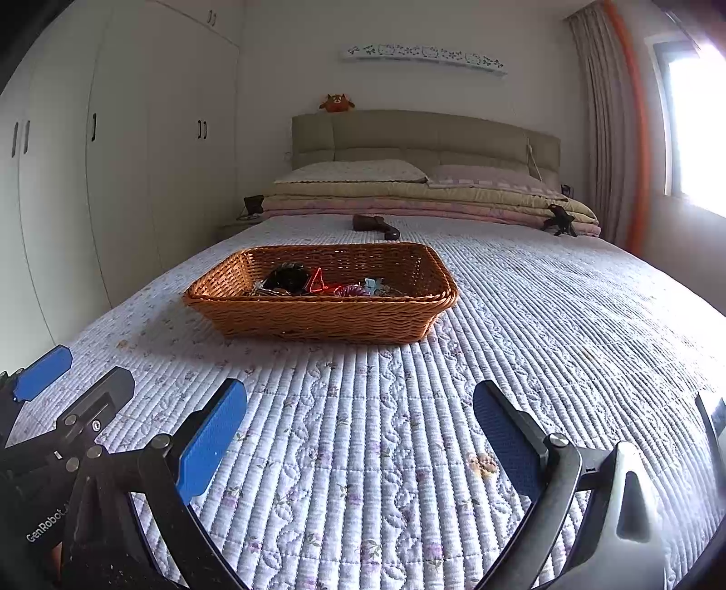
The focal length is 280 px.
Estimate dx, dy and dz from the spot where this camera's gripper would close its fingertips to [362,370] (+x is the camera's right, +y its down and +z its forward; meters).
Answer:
(0.000, 0.026, 0.120)

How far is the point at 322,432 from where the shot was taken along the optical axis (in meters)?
0.185

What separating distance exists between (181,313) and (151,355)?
103 mm

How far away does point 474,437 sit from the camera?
0.569 ft

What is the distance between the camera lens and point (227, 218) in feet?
5.841

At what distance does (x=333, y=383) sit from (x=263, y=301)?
0.097m

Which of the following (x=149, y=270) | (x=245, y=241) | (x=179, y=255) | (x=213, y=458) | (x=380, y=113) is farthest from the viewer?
(x=380, y=113)

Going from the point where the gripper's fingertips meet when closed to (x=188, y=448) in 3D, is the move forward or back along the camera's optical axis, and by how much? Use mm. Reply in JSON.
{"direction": "back", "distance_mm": 70}

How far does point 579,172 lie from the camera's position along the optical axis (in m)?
1.545

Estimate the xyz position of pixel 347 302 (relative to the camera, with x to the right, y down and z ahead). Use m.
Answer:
(-0.012, 0.001, 0.235)

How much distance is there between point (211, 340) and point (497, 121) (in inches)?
83.91

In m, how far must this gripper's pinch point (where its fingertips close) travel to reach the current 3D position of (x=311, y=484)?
0.087

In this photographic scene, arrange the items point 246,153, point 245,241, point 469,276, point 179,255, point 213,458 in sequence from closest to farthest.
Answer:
point 213,458 < point 469,276 < point 245,241 < point 179,255 < point 246,153

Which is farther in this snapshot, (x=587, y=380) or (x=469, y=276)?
(x=469, y=276)

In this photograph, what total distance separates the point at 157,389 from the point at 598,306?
0.631 m

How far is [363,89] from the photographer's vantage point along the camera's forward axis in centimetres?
152.0

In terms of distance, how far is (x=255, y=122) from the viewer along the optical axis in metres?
1.663

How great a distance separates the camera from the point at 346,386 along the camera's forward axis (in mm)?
229

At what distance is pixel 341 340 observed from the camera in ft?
0.941

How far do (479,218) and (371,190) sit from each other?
1.626ft

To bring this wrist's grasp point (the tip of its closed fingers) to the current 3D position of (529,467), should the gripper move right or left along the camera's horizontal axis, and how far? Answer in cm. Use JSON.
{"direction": "right", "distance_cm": 4.6}

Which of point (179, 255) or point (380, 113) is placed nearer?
point (179, 255)

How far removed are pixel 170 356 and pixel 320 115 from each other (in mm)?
1799

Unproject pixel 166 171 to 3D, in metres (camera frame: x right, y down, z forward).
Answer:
(-1.045, -0.698, 1.100)

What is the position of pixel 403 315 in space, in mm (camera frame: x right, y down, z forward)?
(36, 12, 244)

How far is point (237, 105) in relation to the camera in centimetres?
159.9
